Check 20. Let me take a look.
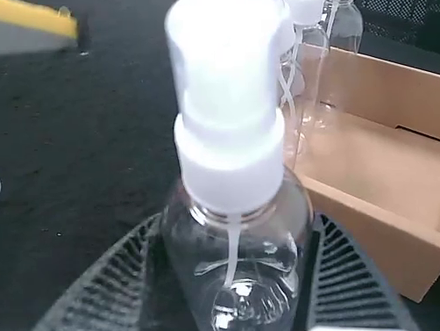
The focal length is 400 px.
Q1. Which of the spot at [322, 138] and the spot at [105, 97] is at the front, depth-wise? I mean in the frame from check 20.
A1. the spot at [322, 138]

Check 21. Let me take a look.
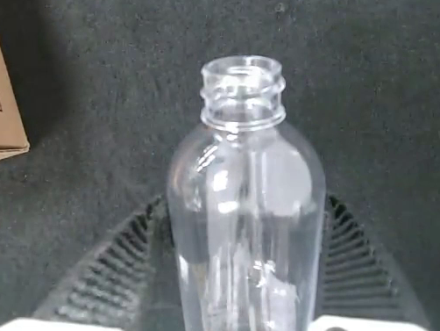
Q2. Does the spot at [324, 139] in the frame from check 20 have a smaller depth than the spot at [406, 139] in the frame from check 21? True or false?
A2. false

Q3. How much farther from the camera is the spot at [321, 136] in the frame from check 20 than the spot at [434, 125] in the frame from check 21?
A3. 10.4 centimetres

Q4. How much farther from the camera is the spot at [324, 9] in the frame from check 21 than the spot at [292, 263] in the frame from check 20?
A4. 8.0 centimetres

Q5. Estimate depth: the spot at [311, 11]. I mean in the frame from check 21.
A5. 19.4 centimetres

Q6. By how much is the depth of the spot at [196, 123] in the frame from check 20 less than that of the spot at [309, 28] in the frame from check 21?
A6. 11.3 centimetres

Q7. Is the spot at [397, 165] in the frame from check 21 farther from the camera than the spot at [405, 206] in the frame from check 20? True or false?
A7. false

